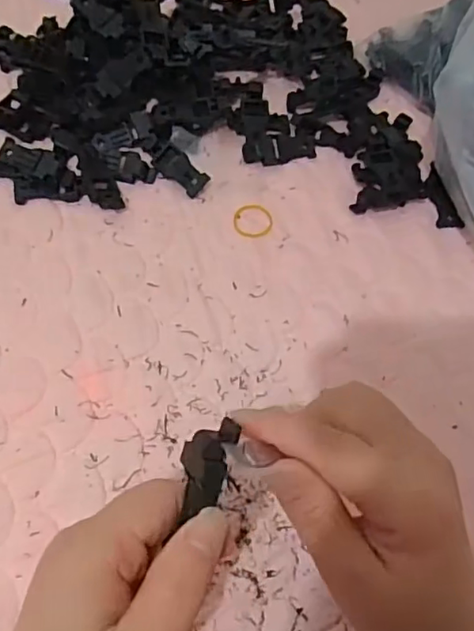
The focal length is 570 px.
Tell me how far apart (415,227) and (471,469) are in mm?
178

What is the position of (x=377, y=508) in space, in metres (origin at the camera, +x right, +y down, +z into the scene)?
(0.048, 0.067, 0.197)

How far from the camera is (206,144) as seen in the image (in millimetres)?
446

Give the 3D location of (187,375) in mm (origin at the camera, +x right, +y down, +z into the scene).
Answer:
(-30, 36, 344)

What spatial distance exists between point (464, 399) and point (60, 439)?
0.243 meters

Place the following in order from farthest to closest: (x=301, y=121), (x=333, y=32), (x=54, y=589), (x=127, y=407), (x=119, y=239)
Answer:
(x=333, y=32), (x=301, y=121), (x=119, y=239), (x=127, y=407), (x=54, y=589)

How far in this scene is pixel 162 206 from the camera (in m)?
0.411

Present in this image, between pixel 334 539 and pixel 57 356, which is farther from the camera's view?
pixel 57 356

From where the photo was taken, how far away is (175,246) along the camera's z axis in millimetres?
392

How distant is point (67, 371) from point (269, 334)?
0.127m

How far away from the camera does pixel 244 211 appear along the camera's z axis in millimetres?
411

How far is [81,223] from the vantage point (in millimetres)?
399

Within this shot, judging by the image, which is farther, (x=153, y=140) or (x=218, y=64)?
(x=218, y=64)

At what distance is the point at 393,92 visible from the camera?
1.631ft

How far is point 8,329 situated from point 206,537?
214 mm

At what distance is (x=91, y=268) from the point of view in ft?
1.245

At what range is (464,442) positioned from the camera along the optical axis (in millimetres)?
341

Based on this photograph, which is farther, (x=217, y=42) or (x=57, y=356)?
(x=217, y=42)

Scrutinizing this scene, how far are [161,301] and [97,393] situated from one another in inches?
2.86

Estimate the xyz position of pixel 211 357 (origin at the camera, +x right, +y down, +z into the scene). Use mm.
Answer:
(-16, 26, 353)

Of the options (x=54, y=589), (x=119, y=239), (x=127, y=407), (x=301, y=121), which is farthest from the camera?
(x=301, y=121)

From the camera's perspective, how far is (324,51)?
50.2cm

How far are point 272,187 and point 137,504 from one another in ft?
0.922
